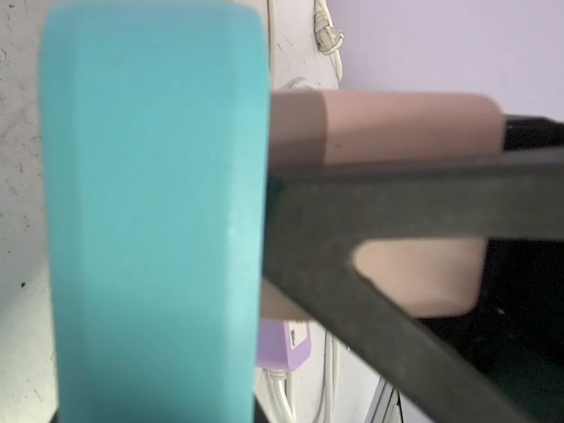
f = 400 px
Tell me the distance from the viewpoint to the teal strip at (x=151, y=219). 0.054 m
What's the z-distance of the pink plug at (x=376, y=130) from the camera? 0.077 m
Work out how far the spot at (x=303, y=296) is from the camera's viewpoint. 0.071 m
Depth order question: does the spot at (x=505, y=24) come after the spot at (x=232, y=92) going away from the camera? yep
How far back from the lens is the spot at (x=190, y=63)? 0.051 m
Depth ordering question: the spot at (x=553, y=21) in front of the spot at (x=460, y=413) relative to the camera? nope
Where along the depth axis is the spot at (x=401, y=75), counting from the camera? 0.704 m
